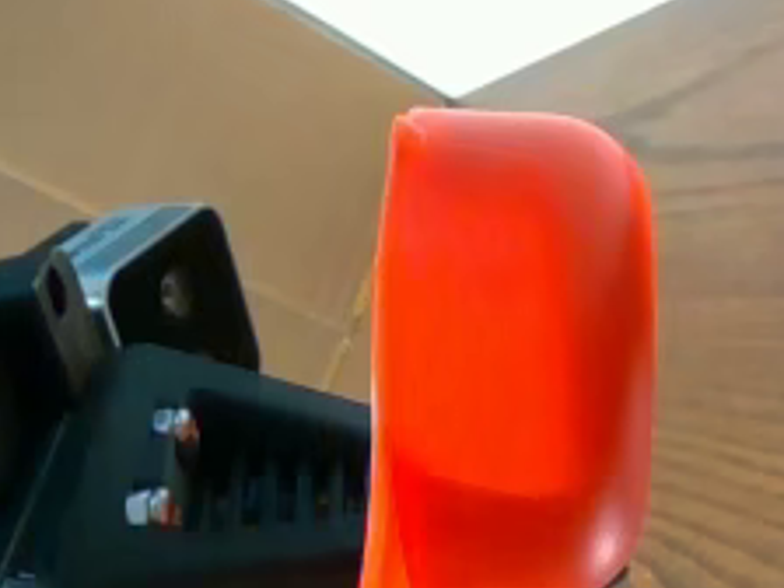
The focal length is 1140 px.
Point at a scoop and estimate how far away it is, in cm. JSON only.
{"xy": [516, 211], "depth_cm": 11.6}
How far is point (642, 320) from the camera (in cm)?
11.8
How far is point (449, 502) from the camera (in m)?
0.116
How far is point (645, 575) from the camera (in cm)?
48.9
